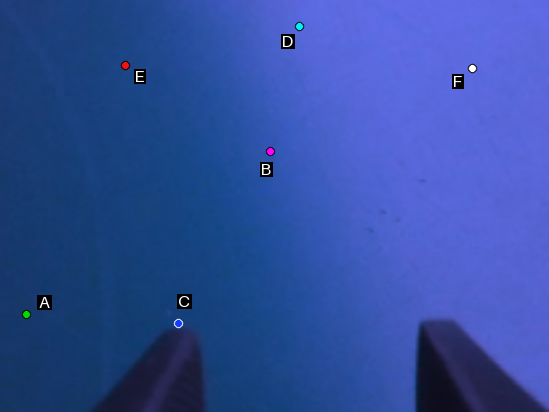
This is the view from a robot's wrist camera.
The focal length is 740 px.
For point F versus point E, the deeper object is point E.
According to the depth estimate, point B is 463 mm from the camera.
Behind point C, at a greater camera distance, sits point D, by 81 mm.
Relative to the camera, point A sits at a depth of 456 mm.
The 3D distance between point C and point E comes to 204 mm.
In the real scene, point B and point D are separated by 101 mm, point to point.
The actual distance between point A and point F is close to 308 mm.
